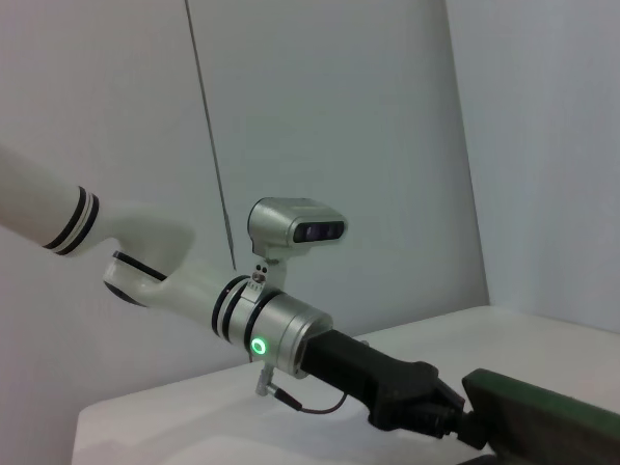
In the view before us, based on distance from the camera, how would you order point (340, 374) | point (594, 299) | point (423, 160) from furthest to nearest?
point (423, 160) → point (594, 299) → point (340, 374)

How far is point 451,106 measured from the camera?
94.1 centimetres

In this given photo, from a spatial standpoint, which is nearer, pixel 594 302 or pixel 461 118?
pixel 594 302

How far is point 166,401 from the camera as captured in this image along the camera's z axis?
2.551 feet

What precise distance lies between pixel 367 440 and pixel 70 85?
0.526 meters

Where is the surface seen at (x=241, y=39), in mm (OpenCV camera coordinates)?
(-88, -248, 814)

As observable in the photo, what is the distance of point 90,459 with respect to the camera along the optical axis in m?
0.642

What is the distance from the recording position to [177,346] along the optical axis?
0.847 metres

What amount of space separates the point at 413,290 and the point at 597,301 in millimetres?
275

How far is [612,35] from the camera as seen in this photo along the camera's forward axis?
65.1 centimetres

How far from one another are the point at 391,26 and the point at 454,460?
0.602 m

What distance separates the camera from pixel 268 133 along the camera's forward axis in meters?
0.844

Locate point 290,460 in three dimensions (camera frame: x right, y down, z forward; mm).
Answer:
(-18, 205, 568)

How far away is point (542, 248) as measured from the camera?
82.8cm

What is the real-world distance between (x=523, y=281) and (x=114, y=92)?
0.598 metres

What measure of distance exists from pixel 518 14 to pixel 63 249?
0.598m

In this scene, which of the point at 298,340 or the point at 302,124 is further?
the point at 302,124

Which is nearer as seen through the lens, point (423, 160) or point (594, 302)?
point (594, 302)

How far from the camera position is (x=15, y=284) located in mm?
773

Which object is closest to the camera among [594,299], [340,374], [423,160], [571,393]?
[340,374]

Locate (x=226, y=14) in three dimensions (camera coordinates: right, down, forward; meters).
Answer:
(-0.105, -0.277, 0.803)

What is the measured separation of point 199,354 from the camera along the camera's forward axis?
2.817 ft

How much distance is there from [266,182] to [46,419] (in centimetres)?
41.3
